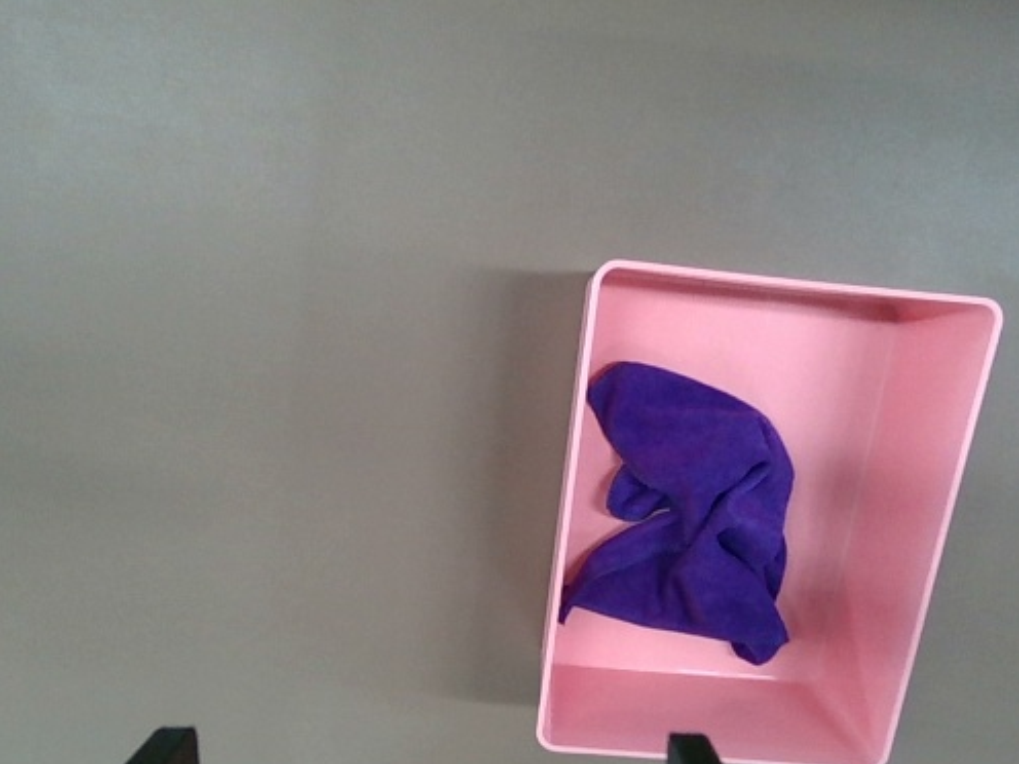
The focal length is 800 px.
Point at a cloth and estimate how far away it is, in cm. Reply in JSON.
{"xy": [705, 477], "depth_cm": 53.3}
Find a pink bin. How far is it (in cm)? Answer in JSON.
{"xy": [865, 374], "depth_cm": 56.7}
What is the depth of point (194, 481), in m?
0.586
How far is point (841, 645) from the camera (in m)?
0.601
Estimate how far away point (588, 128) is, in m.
0.524
